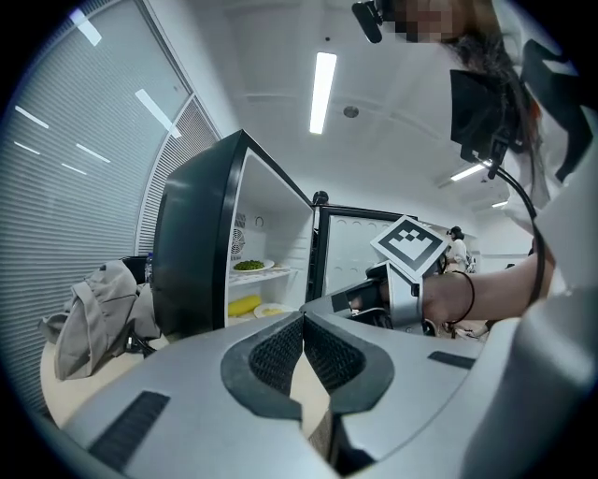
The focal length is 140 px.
Measured from the camera, the farther of point (272, 134) and point (363, 225) is point (272, 134).
The direct distance between point (420, 152) and point (336, 159) works out to 6.9 feet.
The camera is separated from point (340, 167) by 9.5 feet.
Measured from the camera, point (336, 159) is 9.5 feet away.
In this image, the depth of point (420, 152) is roughly 7.9 feet.
The estimated distance from point (370, 178) to point (363, 225) is 10.1 feet.
